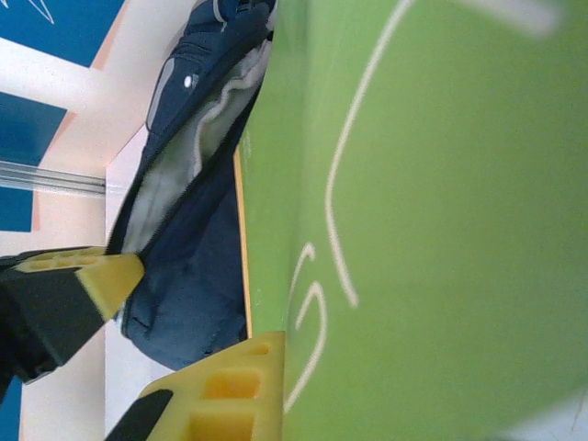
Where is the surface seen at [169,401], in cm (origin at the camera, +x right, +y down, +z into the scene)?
(-2.1, 3.0, 6.0)

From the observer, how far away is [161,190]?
9.11 inches

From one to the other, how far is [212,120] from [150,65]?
1.337ft

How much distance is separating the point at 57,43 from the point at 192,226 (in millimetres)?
450

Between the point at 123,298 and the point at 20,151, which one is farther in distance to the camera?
the point at 20,151

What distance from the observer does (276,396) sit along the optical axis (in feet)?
0.204

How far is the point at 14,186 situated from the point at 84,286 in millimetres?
773

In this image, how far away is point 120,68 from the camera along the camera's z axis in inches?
21.90

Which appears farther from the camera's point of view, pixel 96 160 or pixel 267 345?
pixel 96 160

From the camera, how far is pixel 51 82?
22.18 inches

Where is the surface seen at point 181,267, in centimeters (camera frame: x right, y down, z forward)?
(-7.2, 3.1, 23.5)

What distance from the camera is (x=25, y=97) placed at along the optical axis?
58.7 centimetres

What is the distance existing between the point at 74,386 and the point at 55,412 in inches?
2.09

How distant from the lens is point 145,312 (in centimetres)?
23.1

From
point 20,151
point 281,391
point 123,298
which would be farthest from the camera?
point 20,151

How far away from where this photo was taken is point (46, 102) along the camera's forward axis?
60.4 cm

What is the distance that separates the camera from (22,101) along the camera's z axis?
1.955 ft
